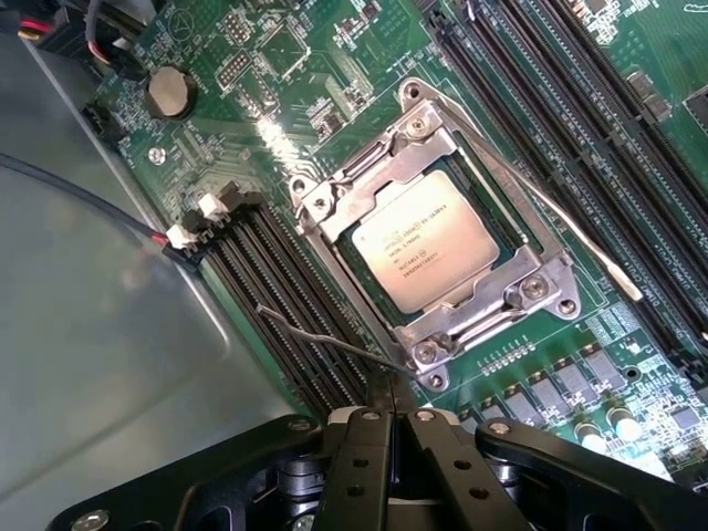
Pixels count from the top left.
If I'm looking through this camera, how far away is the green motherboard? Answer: approximately 17.1 centimetres
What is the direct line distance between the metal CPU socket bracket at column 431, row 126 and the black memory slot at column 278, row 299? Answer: approximately 9.2 centimetres
